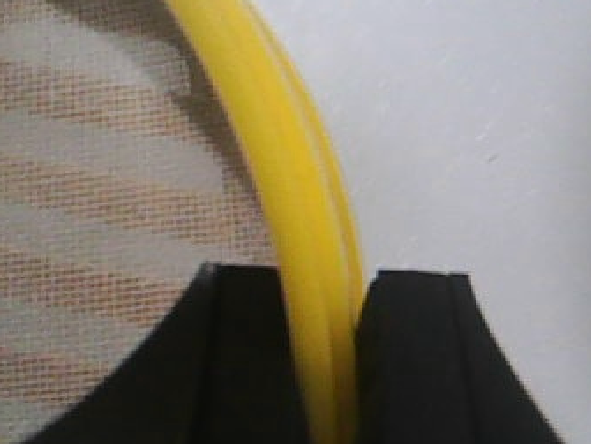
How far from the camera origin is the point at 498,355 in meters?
0.10

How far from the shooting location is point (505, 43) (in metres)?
0.21

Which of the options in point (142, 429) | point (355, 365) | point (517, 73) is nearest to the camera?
point (142, 429)

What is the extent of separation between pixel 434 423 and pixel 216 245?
0.10 meters

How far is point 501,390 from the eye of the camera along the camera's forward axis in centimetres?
9.2

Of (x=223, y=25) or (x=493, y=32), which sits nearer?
(x=223, y=25)

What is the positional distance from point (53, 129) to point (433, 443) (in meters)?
0.13

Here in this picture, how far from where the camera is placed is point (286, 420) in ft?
0.28

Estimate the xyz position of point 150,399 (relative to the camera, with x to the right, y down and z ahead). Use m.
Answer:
(-0.014, 0.017, 0.086)

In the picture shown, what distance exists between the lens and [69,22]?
0.18 metres

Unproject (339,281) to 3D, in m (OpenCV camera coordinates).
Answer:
(0.005, 0.007, 0.105)

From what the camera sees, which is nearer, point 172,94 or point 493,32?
point 172,94

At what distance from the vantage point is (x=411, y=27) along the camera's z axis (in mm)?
213

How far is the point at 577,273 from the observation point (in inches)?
8.19

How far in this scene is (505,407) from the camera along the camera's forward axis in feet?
0.29

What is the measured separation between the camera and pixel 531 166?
0.21 m

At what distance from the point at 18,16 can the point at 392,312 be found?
12.1 centimetres

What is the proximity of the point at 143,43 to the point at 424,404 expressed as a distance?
11.6cm

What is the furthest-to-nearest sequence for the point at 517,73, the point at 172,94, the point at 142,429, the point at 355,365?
the point at 517,73, the point at 172,94, the point at 355,365, the point at 142,429

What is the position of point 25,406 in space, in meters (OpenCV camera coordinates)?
(-0.055, 0.038, 0.187)

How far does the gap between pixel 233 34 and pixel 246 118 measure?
1.1 centimetres

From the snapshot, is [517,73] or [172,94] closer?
[172,94]
